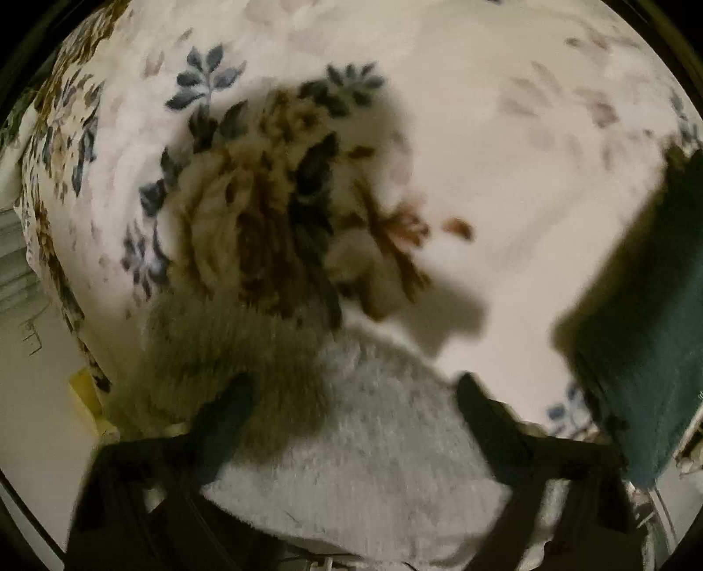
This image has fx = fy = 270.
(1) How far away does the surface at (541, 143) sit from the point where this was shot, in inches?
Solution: 4.2 inches
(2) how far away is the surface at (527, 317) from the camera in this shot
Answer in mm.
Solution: 138 millimeters
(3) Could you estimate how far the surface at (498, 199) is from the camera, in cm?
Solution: 12.4 centimeters
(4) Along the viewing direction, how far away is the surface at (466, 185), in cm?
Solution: 12.6 centimeters
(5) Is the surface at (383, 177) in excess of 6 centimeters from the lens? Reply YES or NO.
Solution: YES
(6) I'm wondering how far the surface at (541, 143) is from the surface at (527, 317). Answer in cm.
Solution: 10.5 centimeters
